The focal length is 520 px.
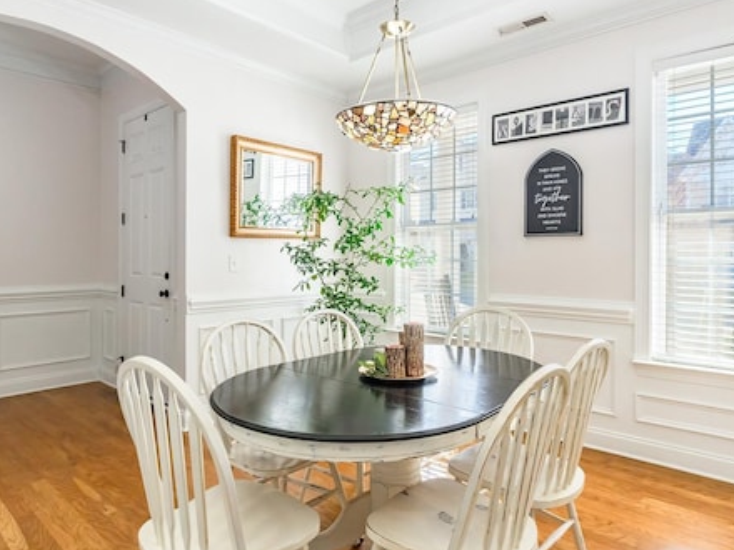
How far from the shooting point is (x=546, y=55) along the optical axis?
368 centimetres

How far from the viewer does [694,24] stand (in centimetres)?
313

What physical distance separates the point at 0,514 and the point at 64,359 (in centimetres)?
269

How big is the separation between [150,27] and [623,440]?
3.99 m

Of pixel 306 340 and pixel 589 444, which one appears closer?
pixel 306 340

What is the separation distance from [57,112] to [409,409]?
4760 mm

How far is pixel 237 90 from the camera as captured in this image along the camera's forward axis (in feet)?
13.0

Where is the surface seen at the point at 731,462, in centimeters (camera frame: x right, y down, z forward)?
(202, 105, 295)

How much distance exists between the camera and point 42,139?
4728 mm

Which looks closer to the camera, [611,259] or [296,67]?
[611,259]

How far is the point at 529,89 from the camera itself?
148 inches

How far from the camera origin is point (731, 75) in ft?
9.96

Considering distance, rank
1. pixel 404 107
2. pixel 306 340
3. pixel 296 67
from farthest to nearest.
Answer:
pixel 296 67, pixel 306 340, pixel 404 107

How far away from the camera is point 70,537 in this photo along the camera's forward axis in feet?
7.30

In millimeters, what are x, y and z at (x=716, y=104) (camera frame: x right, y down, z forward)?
(1945, -946, 3079)

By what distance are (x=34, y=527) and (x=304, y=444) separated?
1770 millimetres

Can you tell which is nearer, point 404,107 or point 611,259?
point 404,107

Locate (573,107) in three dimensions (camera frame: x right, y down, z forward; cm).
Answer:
(134, -109, 356)

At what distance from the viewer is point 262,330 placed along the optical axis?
2.79m

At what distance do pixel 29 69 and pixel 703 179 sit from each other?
527 centimetres

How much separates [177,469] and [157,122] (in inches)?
148

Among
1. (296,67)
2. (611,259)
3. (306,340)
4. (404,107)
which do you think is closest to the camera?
(404,107)

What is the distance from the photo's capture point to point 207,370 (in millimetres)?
2289
